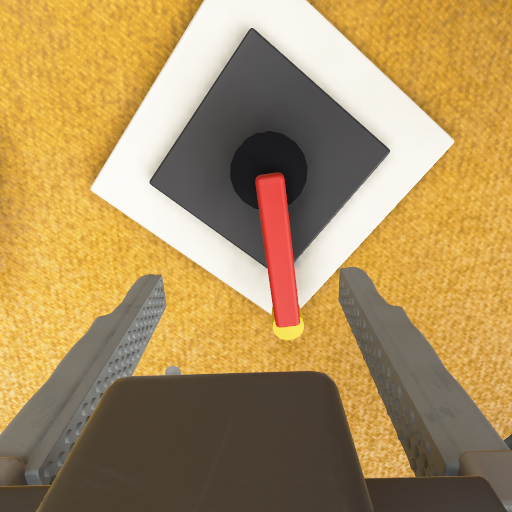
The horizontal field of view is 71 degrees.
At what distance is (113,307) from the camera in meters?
0.280

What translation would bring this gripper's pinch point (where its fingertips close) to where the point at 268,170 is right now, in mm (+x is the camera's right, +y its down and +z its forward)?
(9, -63, 35)

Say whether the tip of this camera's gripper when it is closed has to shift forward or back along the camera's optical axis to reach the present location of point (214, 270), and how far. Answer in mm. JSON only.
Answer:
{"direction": "forward", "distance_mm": 92}

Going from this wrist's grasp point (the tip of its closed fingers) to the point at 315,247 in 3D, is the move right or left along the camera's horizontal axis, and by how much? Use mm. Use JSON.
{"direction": "right", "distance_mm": 44}

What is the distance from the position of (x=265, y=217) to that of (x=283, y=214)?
0.033 feet

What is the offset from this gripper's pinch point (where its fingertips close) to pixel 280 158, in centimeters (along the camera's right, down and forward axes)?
(1.6, -6.9, 3.3)

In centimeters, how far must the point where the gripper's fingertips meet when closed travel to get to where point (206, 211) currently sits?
8.7

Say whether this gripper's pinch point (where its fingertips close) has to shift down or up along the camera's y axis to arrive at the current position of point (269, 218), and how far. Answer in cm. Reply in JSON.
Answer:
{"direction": "up", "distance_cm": 3.5}

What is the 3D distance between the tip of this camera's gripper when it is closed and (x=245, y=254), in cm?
8.9

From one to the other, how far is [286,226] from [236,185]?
37mm

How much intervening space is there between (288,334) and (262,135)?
12.1 centimetres

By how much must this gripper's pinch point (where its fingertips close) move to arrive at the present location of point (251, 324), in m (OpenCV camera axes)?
(-0.001, 0.040, 0.117)

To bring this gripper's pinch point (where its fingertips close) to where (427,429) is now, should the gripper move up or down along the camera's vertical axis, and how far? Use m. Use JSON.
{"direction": "down", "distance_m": 0.023}

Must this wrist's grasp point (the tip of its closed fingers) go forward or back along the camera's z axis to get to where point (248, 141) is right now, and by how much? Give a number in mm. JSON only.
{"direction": "forward", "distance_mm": 30}

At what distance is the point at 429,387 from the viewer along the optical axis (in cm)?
8.9

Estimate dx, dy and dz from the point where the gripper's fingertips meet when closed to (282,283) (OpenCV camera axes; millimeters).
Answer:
(18, 2, 47)

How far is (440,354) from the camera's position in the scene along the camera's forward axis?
29.3cm

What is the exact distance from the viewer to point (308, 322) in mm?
284

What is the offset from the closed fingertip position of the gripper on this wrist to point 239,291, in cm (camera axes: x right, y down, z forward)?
(-1.0, 1.2, 9.8)

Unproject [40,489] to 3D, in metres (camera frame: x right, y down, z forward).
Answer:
(-0.034, 0.037, 0.058)
